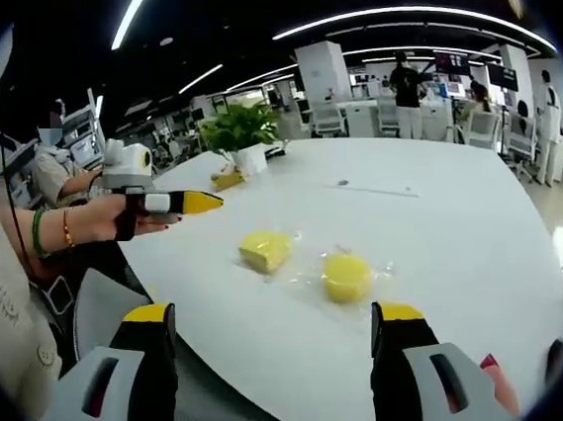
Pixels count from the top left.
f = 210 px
> What distance separates the surface at (318, 149) from the camera? [metres]
1.04
> Tell me which of the surface at (256, 153) and the surface at (292, 109) is more distant from the lens.
surface at (292, 109)
> Verify: the surface at (427, 309) has smaller depth from the camera than the surface at (212, 216). True or false?
true
> How much greater is the camera distance to the surface at (440, 196) than to the surface at (268, 348)? [metres]
0.19
> Give the 3D distance separating the surface at (292, 109) and the surface at (256, 153). [metres]
4.92
